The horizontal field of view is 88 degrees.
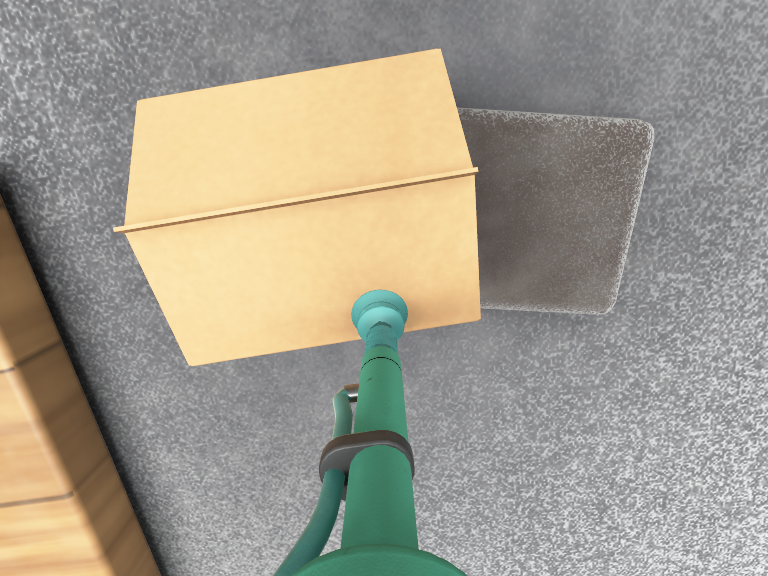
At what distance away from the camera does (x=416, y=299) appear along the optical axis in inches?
8.94

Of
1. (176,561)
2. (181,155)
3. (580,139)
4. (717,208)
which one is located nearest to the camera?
(181,155)

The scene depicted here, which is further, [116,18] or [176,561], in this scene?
[176,561]

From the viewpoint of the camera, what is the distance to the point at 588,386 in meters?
0.411

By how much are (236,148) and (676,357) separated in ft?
1.461

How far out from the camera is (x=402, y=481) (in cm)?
10.2

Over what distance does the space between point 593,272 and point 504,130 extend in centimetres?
14.5

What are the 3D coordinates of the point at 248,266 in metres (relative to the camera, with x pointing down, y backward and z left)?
(-0.011, -0.212, 0.072)

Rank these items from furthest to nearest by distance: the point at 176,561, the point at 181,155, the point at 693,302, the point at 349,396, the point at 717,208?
the point at 176,561, the point at 693,302, the point at 717,208, the point at 181,155, the point at 349,396

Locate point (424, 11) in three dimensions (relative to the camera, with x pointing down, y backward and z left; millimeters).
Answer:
(-220, -316, -32)

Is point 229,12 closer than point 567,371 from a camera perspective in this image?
Yes

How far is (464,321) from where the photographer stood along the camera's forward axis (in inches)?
9.29

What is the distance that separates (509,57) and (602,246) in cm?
17.6

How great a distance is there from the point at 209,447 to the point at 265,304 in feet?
0.963

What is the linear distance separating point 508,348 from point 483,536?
24.3 cm

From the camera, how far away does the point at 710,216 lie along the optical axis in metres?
0.362

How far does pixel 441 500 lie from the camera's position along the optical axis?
17.82 inches

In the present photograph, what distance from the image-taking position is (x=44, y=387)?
354mm

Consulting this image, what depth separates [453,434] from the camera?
16.83 inches

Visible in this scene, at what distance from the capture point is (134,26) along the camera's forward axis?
12.53 inches

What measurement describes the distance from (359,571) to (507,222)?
12.10 inches

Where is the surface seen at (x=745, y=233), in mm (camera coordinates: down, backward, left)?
(-50, -366, -334)

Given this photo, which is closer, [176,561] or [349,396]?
[349,396]
